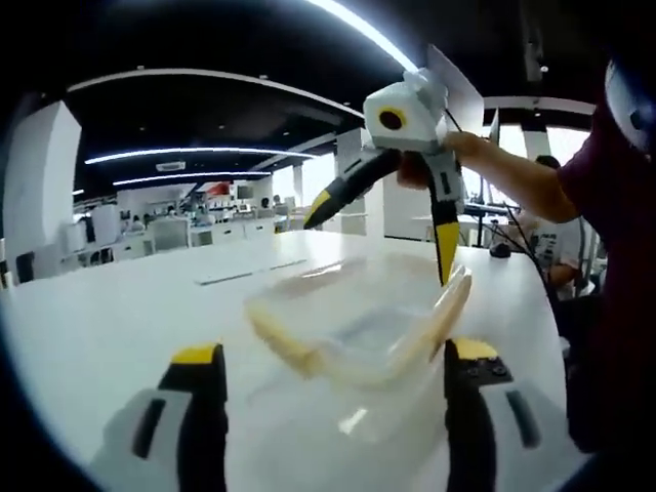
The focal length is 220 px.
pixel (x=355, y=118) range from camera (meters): 4.072
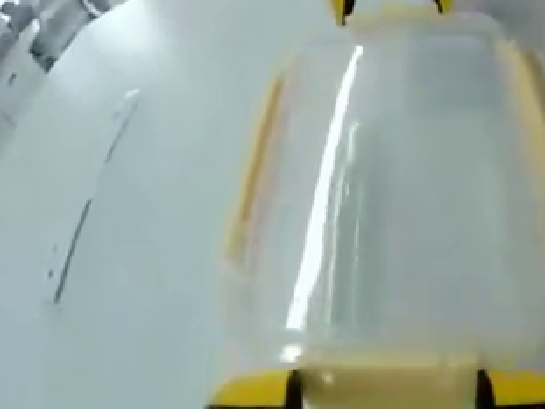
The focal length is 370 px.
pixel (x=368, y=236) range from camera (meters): 0.196
